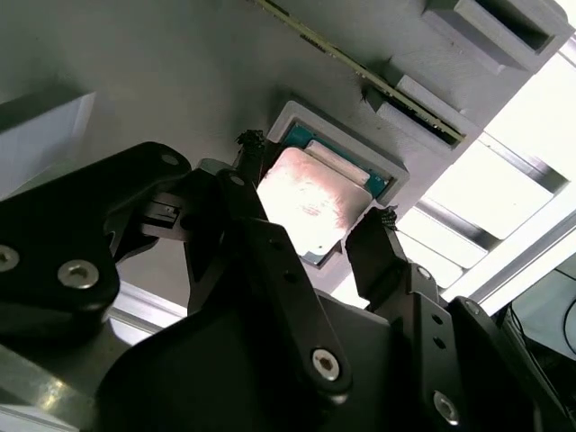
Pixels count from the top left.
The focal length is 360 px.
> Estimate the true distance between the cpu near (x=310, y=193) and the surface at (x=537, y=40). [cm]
8.8 centimetres.
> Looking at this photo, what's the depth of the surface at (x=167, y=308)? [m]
0.217 metres.
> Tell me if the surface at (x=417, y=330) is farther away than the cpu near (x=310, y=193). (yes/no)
No.
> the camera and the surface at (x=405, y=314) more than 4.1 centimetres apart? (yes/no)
Yes.
